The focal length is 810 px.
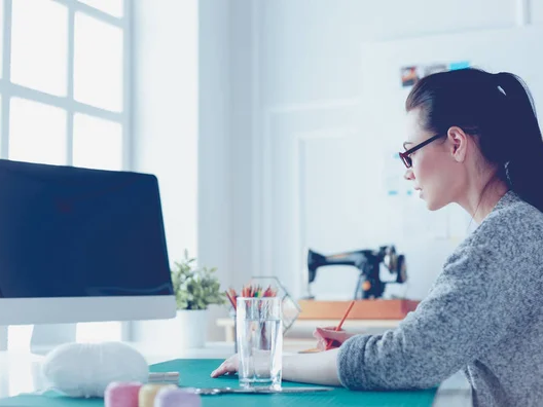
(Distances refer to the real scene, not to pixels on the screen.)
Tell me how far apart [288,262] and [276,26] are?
1131mm

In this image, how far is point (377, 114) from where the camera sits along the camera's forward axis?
3.57 meters

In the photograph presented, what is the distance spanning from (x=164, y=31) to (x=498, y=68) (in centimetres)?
148

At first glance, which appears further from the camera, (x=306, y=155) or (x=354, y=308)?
(x=306, y=155)

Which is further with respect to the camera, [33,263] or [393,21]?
[393,21]

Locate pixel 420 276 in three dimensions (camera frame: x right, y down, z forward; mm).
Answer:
(636, 315, 3455)

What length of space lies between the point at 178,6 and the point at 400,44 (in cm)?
102

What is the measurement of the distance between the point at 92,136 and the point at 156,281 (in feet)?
5.16

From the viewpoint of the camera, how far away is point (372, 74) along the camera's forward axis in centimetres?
361

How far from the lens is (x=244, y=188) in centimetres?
384

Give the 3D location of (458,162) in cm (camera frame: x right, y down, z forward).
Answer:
(32, -7, 141)

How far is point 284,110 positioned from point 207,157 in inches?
17.6

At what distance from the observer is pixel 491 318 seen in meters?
1.17

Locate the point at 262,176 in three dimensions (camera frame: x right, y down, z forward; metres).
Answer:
(-0.04, -0.13, 3.80)

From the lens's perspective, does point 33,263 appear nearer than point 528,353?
No

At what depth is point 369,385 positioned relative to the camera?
1.17m

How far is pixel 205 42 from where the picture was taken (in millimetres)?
3686

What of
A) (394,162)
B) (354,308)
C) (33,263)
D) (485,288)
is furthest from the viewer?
(394,162)

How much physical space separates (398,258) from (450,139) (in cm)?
182

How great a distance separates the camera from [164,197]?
360 centimetres

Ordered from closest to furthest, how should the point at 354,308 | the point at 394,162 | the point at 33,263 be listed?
the point at 33,263, the point at 354,308, the point at 394,162

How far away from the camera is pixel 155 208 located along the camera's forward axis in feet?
6.70

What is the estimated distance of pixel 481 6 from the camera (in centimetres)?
349
